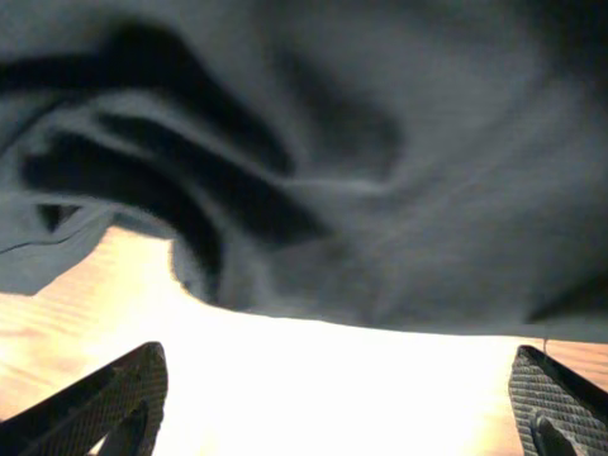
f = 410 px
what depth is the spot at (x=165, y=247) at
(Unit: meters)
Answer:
roughly 0.154 meters
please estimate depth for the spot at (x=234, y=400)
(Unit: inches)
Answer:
roughly 8.6 inches
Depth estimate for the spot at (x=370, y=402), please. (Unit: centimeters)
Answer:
roughly 17.4 centimeters
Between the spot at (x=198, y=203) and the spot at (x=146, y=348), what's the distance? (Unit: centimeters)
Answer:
roughly 5.4 centimeters
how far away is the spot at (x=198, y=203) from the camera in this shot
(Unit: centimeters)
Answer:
roughly 13.3 centimeters
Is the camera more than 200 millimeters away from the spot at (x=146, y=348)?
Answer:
nope
